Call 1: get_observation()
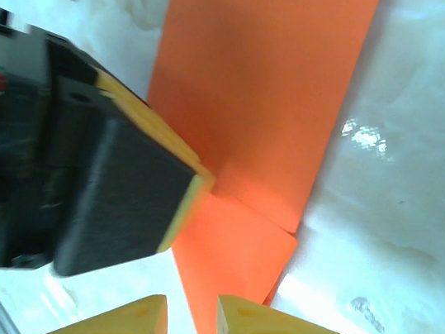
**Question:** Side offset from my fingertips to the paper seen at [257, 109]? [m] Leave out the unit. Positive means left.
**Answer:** -0.027

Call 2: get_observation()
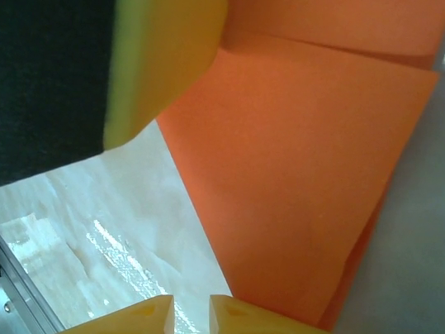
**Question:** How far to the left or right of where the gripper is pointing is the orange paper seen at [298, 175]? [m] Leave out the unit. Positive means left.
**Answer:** -0.025

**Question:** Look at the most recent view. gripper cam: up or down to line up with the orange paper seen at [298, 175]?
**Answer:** up

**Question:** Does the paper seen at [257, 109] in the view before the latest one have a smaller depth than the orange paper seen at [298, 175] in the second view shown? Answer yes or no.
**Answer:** no

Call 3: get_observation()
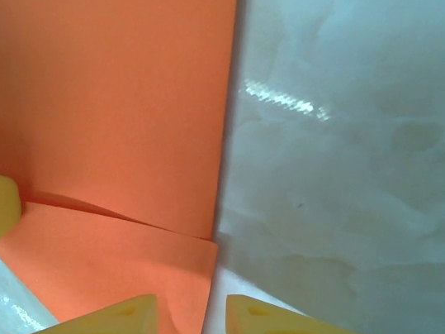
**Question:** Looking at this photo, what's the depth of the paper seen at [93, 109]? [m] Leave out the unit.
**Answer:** 0.112

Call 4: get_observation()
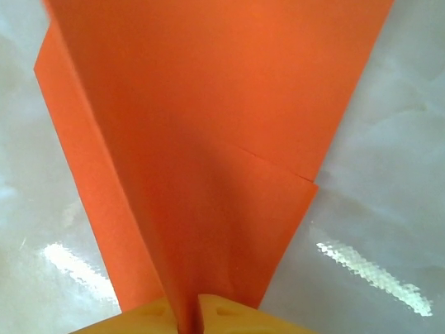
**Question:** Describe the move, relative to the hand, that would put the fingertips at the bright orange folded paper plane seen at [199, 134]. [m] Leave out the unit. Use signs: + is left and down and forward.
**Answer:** -0.002, -0.045, 0.022

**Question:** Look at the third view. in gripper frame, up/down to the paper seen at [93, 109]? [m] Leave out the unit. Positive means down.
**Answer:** -0.048

